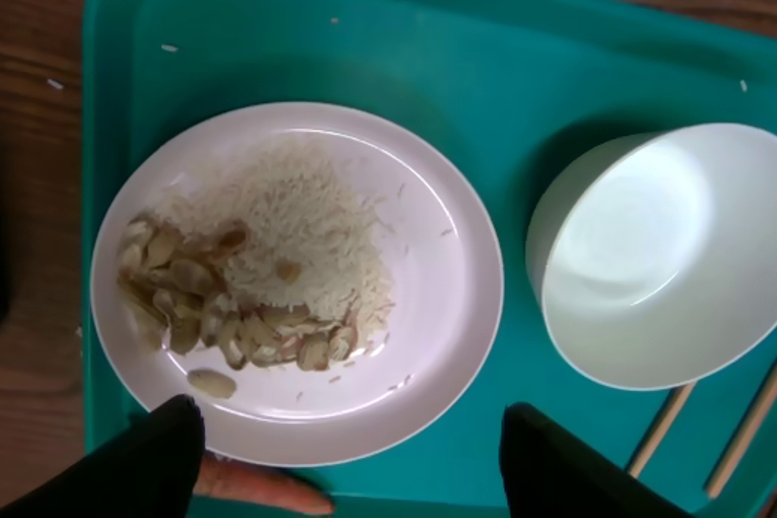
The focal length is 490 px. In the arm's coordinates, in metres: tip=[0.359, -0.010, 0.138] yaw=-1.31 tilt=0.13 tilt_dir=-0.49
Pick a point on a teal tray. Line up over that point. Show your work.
Teal tray: at (523, 69)
Where the gripper would land: (326, 222)
Error right in the image ~ 0.087 m
Error up in the image ~ 0.065 m
Image right, in the arm's axes = (cos(yaw), sin(yaw)) = (cos(-1.31), sin(-1.31)) = (0.258, -0.966)
Image up, in the arm's axes = (-sin(yaw), cos(yaw)) = (0.966, 0.258)
Move = error right * image right + error up * image up = 0.087 * (0.258, -0.966) + 0.065 * (0.966, 0.258) = (0.085, -0.067) m
New position = tip + move = (0.359, -0.010) + (0.085, -0.067) = (0.444, -0.077) m
Distance to move = sqrt(0.085**2 + (-0.067)**2) = 0.108 m
Lined up before the move (within 0.02 m)? 0.108 >= 0.02, so no
